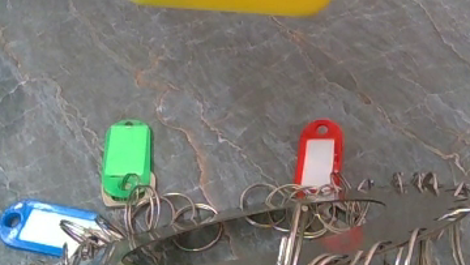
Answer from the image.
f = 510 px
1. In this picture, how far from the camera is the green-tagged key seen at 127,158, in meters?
0.243 meters.
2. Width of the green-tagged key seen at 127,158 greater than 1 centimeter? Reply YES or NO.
YES.
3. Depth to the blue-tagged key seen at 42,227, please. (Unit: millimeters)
218 millimeters.
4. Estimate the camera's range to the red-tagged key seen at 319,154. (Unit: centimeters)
25.5 centimeters.
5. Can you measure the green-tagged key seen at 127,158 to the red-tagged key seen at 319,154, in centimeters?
9.3 centimeters.
